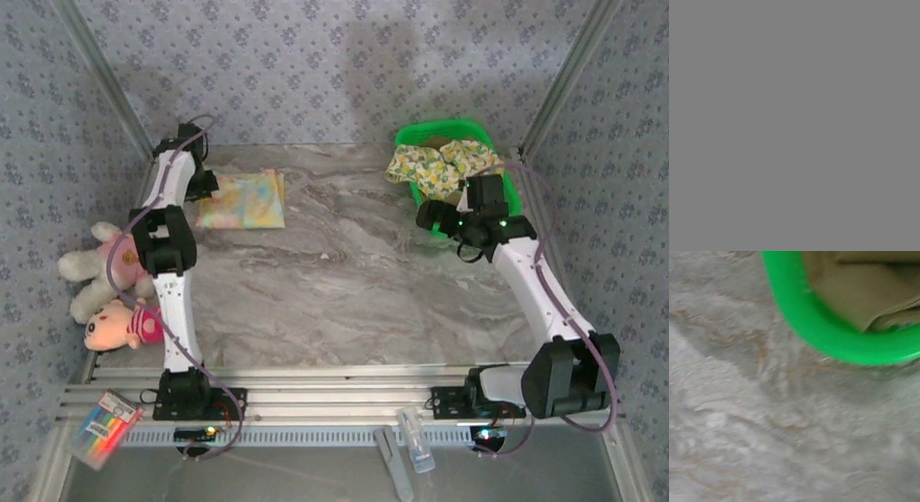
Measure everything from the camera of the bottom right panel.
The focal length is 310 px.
Query: Along the gripper's pointing direction, would the green basket @ (785, 287) lie beyond a 0.26 metres advance?
Result: no
Query: Where's the olive-khaki skirt @ (917, 256) relative to you, gripper frame, all three ways in m? Round it. Digits only. Count right and up and forward as positive.
Result: 0.09, 0.04, 0.14
Query: Follow the gripper's pointing line: does it get within 0.03 metres of the green basket @ (785, 287)?
Result: yes
